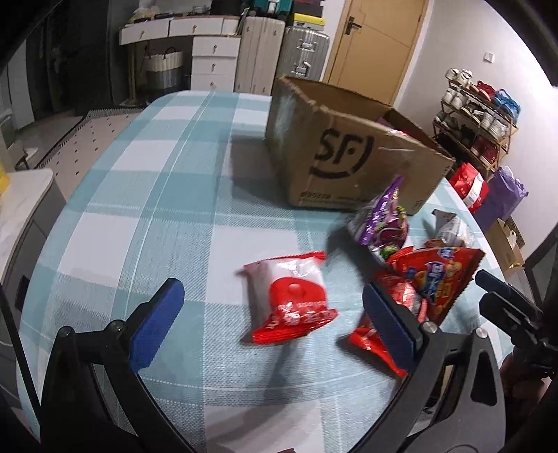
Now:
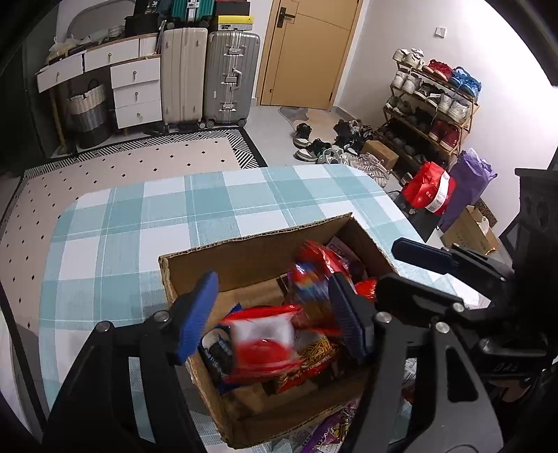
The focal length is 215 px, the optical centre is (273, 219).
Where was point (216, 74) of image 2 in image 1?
[288, 62]
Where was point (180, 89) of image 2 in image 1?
[254, 70]
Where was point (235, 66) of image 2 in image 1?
[305, 59]
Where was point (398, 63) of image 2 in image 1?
[449, 81]
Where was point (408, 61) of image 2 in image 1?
[458, 79]
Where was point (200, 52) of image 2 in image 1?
[276, 41]
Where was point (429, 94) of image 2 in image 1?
[474, 111]
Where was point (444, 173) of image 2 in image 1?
[478, 175]
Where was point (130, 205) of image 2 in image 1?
[228, 99]
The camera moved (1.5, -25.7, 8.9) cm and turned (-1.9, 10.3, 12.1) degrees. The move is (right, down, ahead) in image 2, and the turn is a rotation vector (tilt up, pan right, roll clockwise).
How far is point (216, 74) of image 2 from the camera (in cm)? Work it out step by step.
Same point in image 1: (288, 62)
Lens distortion: too large to triangulate
Depth: about 137.8 cm
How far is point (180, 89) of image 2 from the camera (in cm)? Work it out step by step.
Same point in image 1: (254, 70)
Lens distortion: too large to triangulate
Depth: about 137.5 cm
